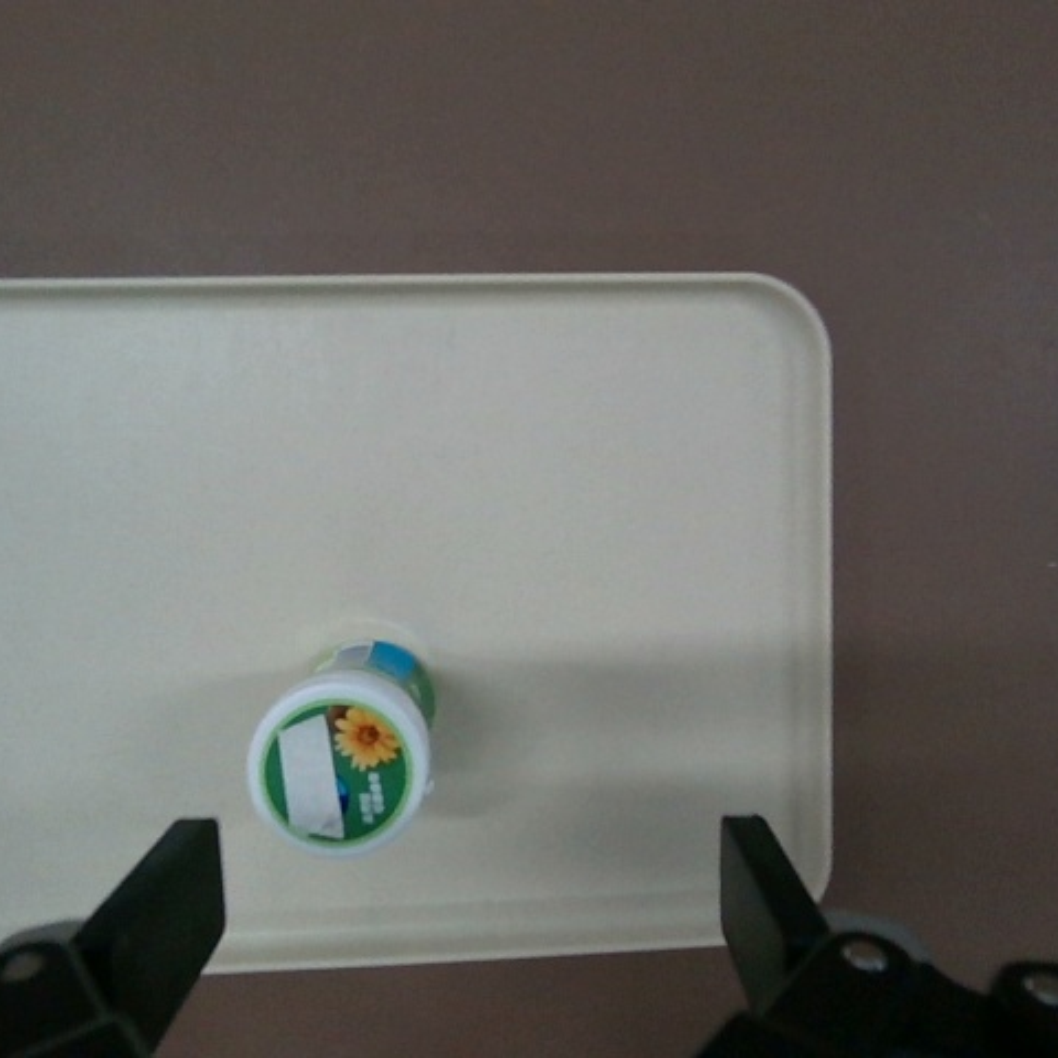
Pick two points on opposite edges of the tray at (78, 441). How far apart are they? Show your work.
Real size ≈ 27.2 cm
Edge pixels: (321, 279), (327, 967)
Size in pixels = sqrt((327 - 321)^2 + (967 - 279)^2) = 688 px
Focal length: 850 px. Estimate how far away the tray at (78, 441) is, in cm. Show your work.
Depth = focal length * real size / size in pixels = 850 * 27.2 / 688 = 33.6 cm
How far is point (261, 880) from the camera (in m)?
0.338
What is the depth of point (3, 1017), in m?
0.087
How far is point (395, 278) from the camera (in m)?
0.323
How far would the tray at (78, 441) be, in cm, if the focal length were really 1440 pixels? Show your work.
Depth = focal length * real size / size in pixels = 1440 * 27.2 / 688 = 56.9 cm
